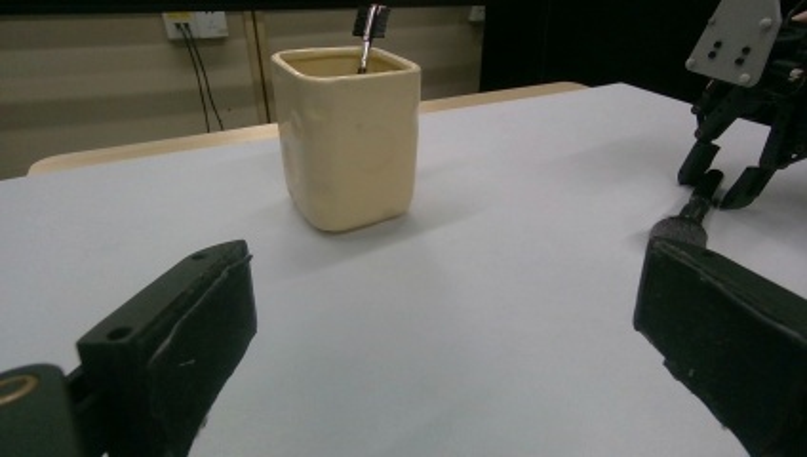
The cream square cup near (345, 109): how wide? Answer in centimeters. 9 centimeters
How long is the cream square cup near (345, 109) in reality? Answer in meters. 0.13 meters
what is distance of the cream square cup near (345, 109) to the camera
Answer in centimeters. 24 centimeters
